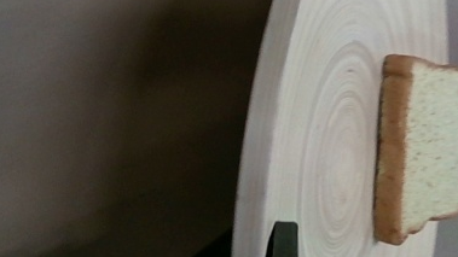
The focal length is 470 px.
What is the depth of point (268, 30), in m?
0.13
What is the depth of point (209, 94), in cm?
20.5
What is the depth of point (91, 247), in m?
0.16
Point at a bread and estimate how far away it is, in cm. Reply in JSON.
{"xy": [434, 109], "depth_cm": 29.8}
